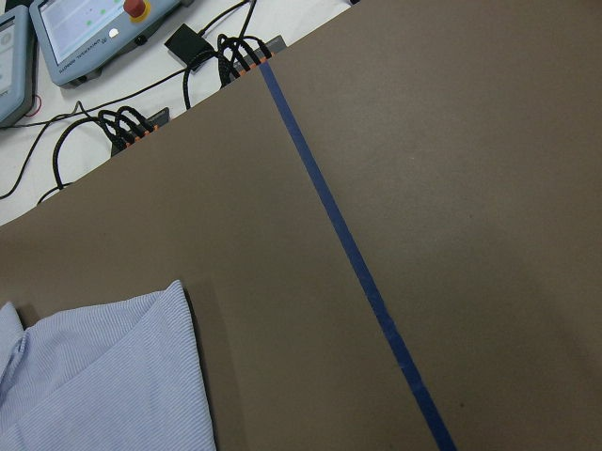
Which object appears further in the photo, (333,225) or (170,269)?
(170,269)

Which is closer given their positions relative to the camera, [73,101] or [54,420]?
[54,420]

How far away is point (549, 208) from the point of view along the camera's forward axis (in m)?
0.302

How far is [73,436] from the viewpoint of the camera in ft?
1.201

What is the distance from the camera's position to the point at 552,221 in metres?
0.299

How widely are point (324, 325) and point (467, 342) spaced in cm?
10.1

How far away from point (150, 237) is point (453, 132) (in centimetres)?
28.4

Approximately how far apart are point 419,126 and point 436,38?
3.31 inches

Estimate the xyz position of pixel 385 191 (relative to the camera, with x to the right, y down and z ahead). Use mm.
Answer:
(66, -26, 347)

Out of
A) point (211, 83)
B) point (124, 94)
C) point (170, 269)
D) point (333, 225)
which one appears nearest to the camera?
point (333, 225)

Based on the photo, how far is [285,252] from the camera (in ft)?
1.178

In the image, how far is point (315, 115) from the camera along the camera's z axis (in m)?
0.390

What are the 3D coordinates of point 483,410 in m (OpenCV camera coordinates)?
(0.117, 0.120, 0.279)

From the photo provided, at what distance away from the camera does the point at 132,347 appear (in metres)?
0.375

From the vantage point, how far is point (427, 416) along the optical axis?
28.8cm

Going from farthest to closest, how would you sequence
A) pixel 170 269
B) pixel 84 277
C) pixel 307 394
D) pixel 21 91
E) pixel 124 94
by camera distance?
pixel 21 91, pixel 124 94, pixel 84 277, pixel 170 269, pixel 307 394

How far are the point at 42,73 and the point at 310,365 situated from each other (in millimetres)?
686

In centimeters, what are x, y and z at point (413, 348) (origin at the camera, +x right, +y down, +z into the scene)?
(7.8, 8.7, 30.4)

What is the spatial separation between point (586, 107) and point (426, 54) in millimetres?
130

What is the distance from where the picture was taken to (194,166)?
16.45 inches

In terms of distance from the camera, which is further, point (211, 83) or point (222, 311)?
point (211, 83)

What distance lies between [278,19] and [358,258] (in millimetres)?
385

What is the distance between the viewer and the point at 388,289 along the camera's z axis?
0.322 m
